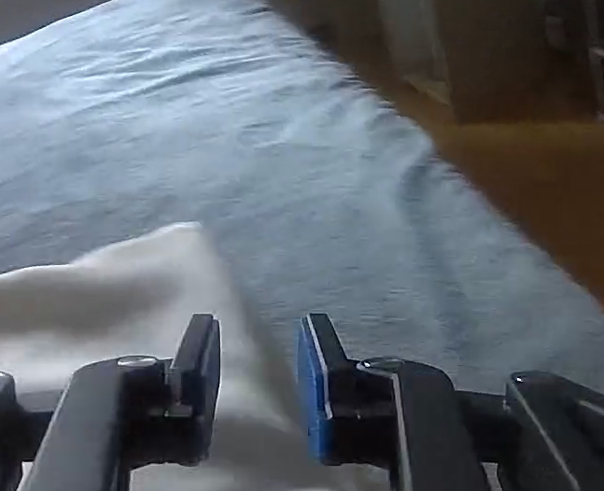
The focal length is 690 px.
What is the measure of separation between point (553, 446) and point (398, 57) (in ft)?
5.908

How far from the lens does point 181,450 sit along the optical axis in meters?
0.093

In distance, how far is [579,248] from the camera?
1156mm

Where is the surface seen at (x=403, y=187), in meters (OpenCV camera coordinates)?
(0.079, -0.045, 0.542)

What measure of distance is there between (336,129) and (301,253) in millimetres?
190

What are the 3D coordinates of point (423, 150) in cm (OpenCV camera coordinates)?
(10.3, -7.9, 58.6)

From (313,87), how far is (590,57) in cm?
97.9

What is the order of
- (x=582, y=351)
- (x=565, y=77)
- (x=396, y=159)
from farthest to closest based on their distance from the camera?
(x=565, y=77) → (x=396, y=159) → (x=582, y=351)

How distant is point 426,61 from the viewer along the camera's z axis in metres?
1.669

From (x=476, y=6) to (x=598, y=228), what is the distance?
1.992 feet

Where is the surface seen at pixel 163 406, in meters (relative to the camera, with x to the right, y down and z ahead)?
(-0.018, 0.022, 0.092)

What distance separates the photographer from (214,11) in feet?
3.625

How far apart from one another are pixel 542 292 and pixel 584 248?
2.663 ft

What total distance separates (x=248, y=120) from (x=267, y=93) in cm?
6.6

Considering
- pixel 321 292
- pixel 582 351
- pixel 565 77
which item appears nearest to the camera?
pixel 582 351

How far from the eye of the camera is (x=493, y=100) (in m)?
1.628

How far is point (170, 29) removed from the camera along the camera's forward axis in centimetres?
106.7

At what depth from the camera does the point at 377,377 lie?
96mm

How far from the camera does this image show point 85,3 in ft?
6.407

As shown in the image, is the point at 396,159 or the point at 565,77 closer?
the point at 396,159

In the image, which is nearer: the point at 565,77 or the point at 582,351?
the point at 582,351

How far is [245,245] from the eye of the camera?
0.522 metres
